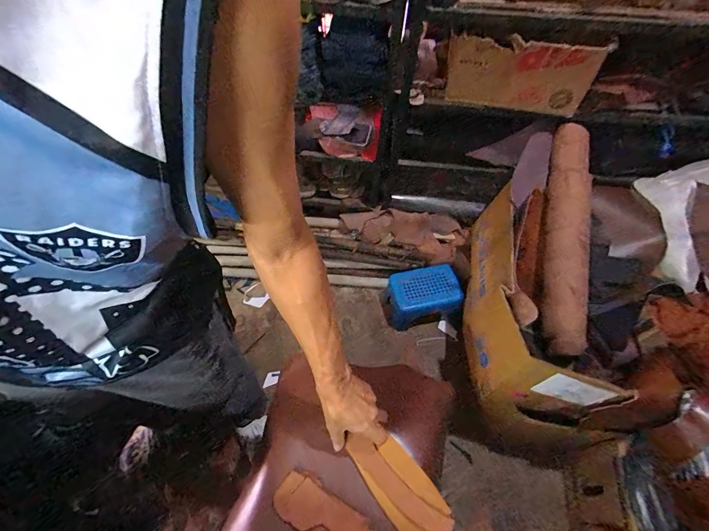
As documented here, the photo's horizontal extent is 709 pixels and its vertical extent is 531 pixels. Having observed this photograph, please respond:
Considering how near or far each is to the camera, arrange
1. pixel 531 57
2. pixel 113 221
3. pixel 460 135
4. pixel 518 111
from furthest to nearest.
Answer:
pixel 460 135 > pixel 518 111 > pixel 531 57 > pixel 113 221

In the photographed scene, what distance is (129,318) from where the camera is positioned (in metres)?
0.358

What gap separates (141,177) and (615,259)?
1.252 metres

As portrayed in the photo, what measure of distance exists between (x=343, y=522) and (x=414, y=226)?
1105 millimetres

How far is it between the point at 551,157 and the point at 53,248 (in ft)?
3.826

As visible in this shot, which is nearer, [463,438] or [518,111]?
[518,111]

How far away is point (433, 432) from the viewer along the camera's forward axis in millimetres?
1245

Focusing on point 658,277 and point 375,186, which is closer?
point 658,277

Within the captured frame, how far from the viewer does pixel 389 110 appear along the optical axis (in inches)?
46.64

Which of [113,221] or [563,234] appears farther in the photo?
[563,234]

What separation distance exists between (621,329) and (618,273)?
6.70 inches

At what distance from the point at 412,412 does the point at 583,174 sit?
97.8 cm

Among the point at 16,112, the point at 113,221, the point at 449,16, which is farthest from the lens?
the point at 449,16

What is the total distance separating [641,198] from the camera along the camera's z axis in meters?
1.071

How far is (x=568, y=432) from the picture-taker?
0.939 meters

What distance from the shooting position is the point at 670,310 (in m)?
0.959

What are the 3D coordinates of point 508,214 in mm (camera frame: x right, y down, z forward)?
(448, -149, 994)

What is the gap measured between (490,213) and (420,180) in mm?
360

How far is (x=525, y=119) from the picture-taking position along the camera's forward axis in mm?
1040

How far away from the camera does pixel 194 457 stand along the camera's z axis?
1063 millimetres

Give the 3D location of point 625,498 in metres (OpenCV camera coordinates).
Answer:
(0.650, 0.560, 0.820)

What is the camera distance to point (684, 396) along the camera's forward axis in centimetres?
73.7

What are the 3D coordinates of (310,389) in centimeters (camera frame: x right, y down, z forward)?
(-15.1, 43.2, 118.7)
